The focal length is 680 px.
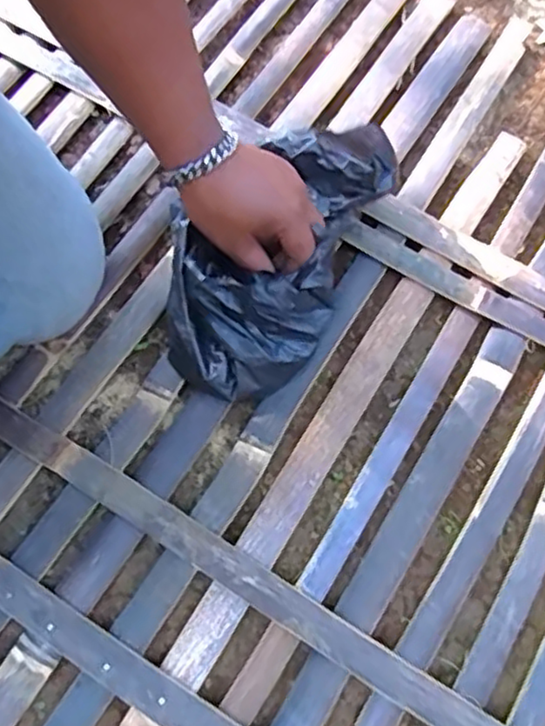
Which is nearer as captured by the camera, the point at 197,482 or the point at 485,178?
the point at 197,482

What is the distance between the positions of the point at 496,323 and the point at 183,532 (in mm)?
318

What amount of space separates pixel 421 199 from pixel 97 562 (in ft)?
1.407

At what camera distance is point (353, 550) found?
554 mm

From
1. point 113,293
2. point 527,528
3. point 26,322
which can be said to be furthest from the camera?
point 113,293

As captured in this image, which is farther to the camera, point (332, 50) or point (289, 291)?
point (332, 50)

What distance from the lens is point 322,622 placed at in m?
0.515

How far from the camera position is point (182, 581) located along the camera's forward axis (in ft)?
1.739

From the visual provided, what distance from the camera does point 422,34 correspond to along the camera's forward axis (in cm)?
69.6

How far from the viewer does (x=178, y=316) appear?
0.563 meters

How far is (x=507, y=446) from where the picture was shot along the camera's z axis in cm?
56.3

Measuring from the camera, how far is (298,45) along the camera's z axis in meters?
0.704

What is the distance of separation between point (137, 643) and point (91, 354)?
0.240 meters

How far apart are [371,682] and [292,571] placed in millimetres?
99

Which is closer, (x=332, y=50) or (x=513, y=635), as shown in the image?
(x=513, y=635)

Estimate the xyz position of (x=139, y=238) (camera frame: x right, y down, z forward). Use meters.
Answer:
(-0.123, -0.116, 0.632)

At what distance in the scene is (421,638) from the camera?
1.704 ft

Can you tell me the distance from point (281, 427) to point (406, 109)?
13.63 inches

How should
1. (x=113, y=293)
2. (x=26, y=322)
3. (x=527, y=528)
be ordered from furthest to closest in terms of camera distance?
(x=113, y=293)
(x=527, y=528)
(x=26, y=322)

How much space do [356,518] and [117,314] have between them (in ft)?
0.897

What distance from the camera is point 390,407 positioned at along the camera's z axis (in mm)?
601

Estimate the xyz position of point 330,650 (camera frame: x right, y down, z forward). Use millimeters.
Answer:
(43, 212, 510)

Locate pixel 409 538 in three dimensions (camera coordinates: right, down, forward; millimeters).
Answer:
(107, 138, 538)
